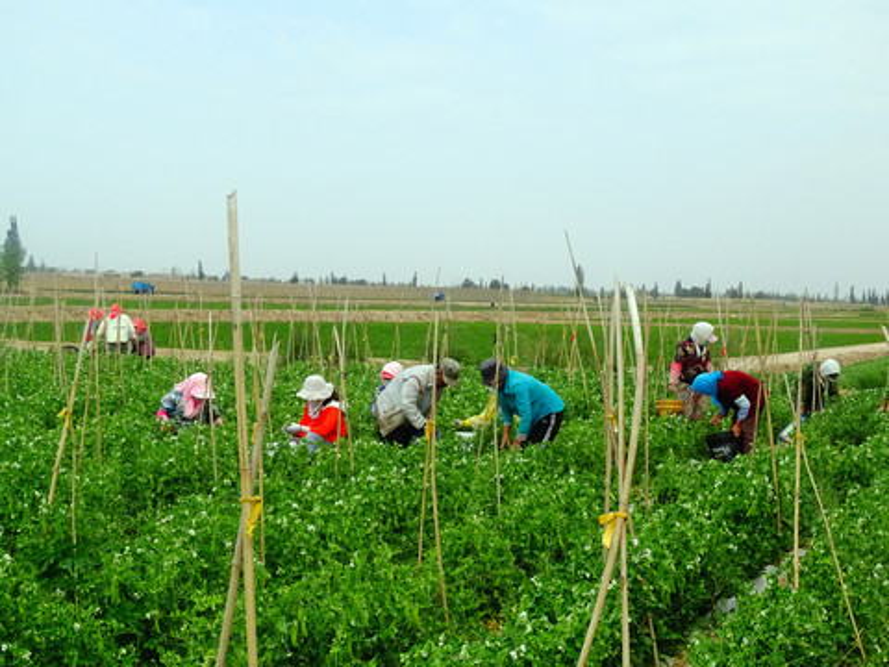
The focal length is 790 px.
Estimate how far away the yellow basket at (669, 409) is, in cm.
922.7
